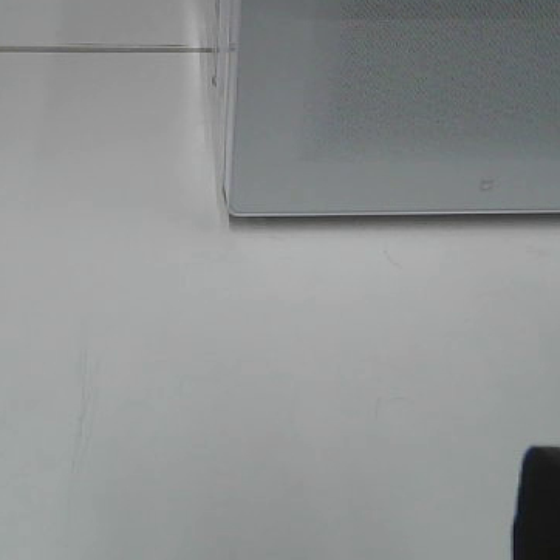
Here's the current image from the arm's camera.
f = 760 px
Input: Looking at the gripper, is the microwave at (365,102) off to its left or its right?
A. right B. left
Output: A. right
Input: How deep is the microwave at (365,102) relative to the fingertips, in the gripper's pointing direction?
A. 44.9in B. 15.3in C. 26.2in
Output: B. 15.3in
